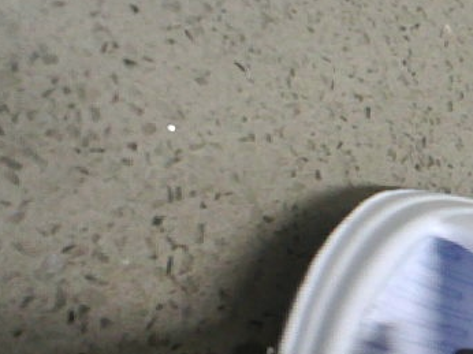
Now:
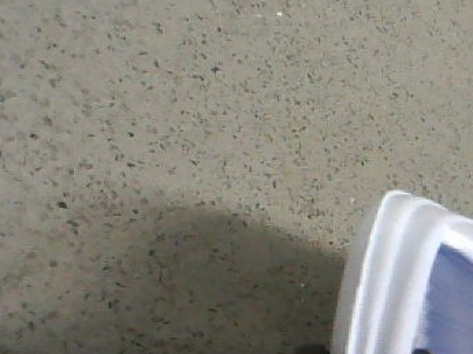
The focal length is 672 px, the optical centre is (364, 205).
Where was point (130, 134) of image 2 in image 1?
[131, 11]
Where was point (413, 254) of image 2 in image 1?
moved
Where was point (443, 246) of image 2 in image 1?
moved
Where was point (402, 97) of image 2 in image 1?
out of view
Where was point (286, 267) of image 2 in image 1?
hidden
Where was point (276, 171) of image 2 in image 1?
[371, 93]
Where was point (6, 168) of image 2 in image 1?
out of view
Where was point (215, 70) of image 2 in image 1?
out of view
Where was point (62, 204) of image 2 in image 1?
out of view
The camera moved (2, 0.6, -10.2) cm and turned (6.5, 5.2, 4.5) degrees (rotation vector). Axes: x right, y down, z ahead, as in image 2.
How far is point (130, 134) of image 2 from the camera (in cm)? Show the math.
In image 1: (131, 11)
Lens distortion: small
Corrected for the turn = (131, 11) rotated by (-6.5, -5.2, -4.5) degrees = (55, 107)
Shift in x = 55 - 130 = -75 px
Pixels from centre = 55 - 364 = -309 px
Depth = (focal length * move right - pixels from centre * move ahead) / shift = (672 * 2 - (-309) * (-10.2)) / (-75) = (1344 - 3151.8) / (-75) = -1807.8 / (-75) = 24.1 cm
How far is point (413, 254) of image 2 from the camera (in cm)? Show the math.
In image 1: it moved, so can't triangulate
Depth ~ 13.5 cm
